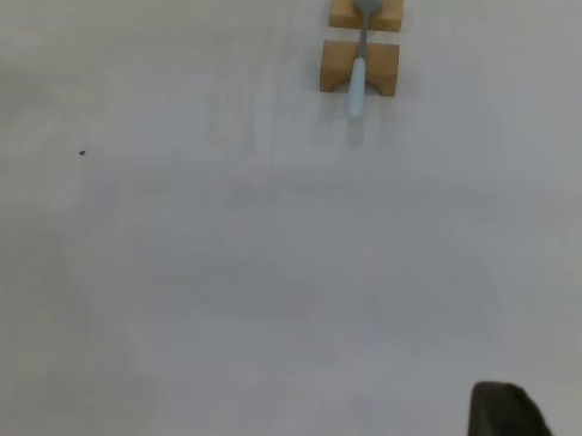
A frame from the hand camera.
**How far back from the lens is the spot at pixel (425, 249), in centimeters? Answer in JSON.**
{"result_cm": 51.6}

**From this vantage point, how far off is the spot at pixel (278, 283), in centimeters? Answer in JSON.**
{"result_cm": 50.2}

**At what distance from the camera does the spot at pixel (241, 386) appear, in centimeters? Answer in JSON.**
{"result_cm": 46.6}

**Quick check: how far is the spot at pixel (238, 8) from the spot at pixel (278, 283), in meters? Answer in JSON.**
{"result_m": 0.260}

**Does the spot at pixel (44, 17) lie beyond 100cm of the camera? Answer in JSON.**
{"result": false}

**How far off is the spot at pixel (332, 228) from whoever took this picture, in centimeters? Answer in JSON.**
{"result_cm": 52.4}

